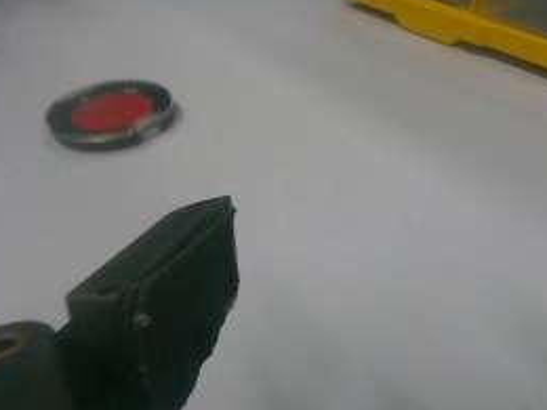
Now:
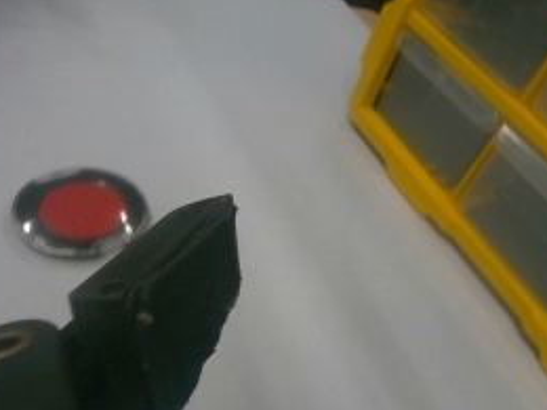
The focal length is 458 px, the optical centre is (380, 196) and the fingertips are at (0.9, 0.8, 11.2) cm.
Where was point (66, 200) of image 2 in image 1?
[93, 106]
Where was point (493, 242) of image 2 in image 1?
[533, 27]
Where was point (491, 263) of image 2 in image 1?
[539, 46]
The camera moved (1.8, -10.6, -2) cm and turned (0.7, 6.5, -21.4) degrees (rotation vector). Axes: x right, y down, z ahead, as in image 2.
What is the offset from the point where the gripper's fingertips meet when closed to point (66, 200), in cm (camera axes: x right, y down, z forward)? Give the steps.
In image 1: (93, 106)
Lens distortion: small
With the camera's turn undone = (93, 106) rotated by (-0.7, -6.5, 21.4) degrees = (75, -11)
Parallax in y = -11 - 200 = -211 px
Pixels from centre = -11 - 196 = -207 px
Depth = (focal length × move down - pixels from centre × move ahead) / parallax = (458 × (-10.6) - (-207) × (-2)) / (-211) = (-4854.8 - 414) / (-211) = -5268.8 / (-211) = 25.0 cm
Right of the camera ≈ -17.4 cm
Down from the camera ≈ 0.3 cm
Offset = (right, down, depth) - fingertips = (-17.4, 0.3, 25.0) - (0.9, 0.8, 11.2) = (-18.3, -0.5, 13.8) cm
If I closed now, would that point be between the fingertips? no
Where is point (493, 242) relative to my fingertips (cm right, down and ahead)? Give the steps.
In image 1: (533, 27)
Lens distortion: small
With the camera's turn undone = (533, 27) rotated by (-0.7, -6.5, 21.4) degrees = (525, 95)
Parallax in y = 95 - 242 = -147 px
Pixels from centre = 95 - 196 = -101 px
Depth = (focal length × move down - pixels from centre × move ahead) / parallax = (458 × (-10.6) - (-101) × (-2)) / (-147) = (-4854.8 - 202) / (-147) = -5056.8 / (-147) = 34.4 cm
Right of the camera = (x - centre x) × depth / focal length = (493 - 380) × 34.4 / 458 = 8.5 cm
Down from the camera = (y - centre y) × depth / focal length = (242 - 196) × 34.4 / 458 = 3.5 cm
Offset = (right, down, depth) - fingertips = (8.5, 3.5, 34.4) - (0.9, 0.8, 11.2) = (7.6, 2.7, 23.2) cm
If I closed now, would that point be between the fingertips? no
